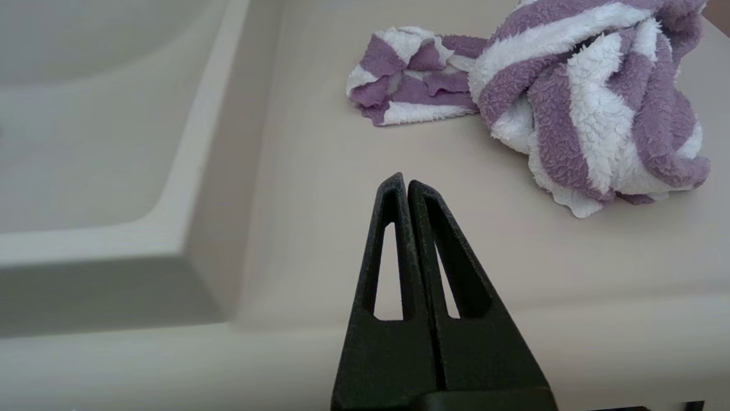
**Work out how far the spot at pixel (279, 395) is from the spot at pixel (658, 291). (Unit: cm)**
18.5 cm

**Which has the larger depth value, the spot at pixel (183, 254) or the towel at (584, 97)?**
the towel at (584, 97)

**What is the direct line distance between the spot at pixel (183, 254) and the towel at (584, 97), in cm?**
19.0 cm

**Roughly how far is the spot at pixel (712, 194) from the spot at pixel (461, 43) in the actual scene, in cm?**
18.5 cm

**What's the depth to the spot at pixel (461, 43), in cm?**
29.8 cm

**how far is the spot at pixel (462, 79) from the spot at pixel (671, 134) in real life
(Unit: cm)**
14.4 cm

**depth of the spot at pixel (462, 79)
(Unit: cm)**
29.1 cm

